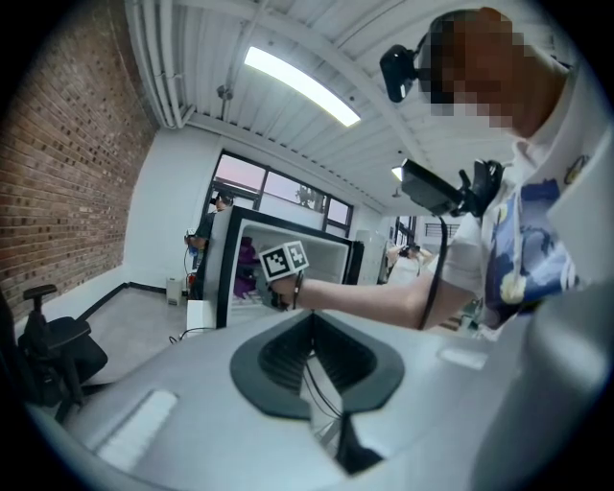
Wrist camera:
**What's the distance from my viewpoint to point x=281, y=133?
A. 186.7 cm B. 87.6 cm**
A

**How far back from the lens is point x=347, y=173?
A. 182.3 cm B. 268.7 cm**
B

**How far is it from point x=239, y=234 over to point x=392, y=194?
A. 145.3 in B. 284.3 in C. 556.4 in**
A

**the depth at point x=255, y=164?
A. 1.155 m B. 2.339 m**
B

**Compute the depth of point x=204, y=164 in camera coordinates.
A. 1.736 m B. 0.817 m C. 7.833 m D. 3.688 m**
A

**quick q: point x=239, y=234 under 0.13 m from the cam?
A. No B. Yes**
A

